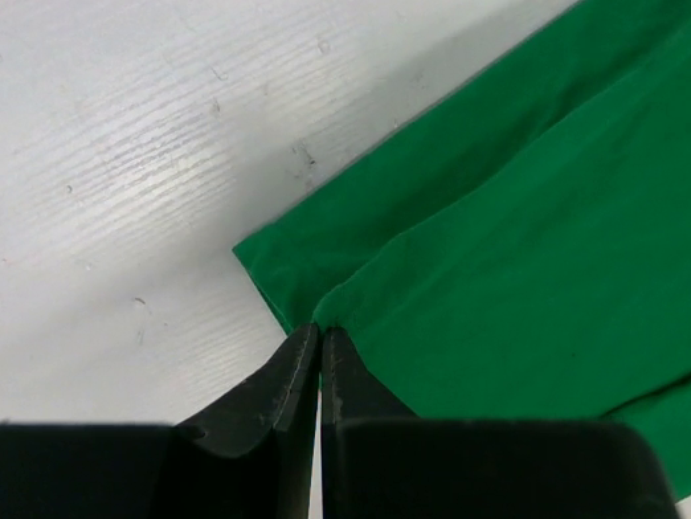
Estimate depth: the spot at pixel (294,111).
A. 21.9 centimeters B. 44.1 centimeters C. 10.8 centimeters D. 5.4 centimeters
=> A.
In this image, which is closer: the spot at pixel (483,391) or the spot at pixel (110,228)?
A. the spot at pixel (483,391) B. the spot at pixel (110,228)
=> B.
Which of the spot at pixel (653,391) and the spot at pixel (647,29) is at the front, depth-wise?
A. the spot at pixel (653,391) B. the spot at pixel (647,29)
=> B.
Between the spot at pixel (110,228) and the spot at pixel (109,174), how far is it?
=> 2.2 centimeters.
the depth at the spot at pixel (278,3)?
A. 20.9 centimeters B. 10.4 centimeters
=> A.
